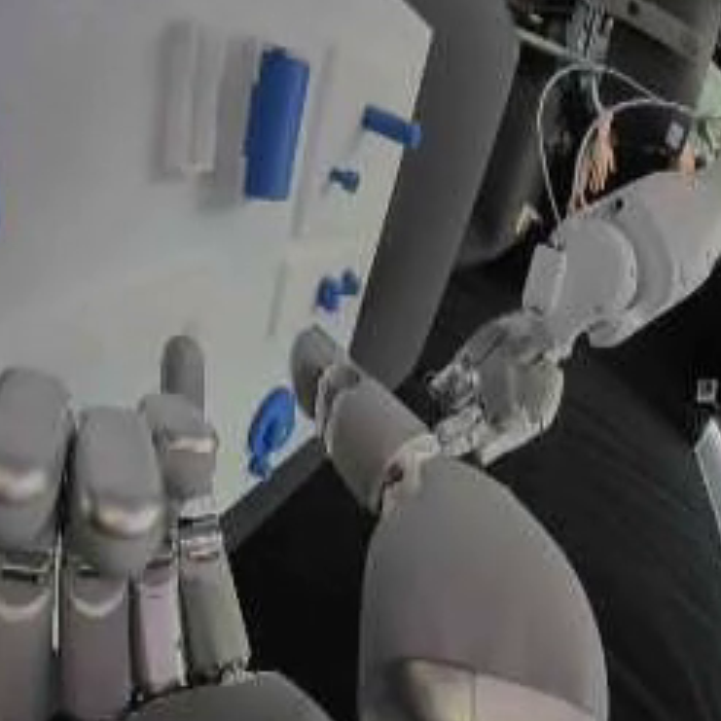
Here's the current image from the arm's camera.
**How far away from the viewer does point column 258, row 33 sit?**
0.179 m

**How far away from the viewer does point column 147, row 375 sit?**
0.201 m

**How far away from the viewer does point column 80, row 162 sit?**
0.125 m

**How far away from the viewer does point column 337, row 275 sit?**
0.359 m

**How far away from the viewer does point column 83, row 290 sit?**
0.146 m

